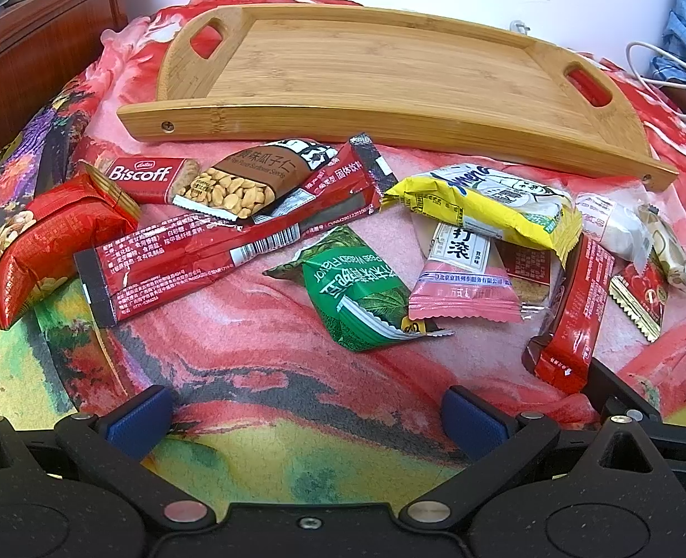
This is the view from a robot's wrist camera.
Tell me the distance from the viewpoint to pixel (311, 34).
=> about 347mm
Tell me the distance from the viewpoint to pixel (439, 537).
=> about 54mm
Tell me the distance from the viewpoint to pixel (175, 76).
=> about 232mm
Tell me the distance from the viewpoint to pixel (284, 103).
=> about 213mm
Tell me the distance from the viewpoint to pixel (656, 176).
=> about 231mm
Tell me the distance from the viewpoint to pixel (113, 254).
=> about 161mm
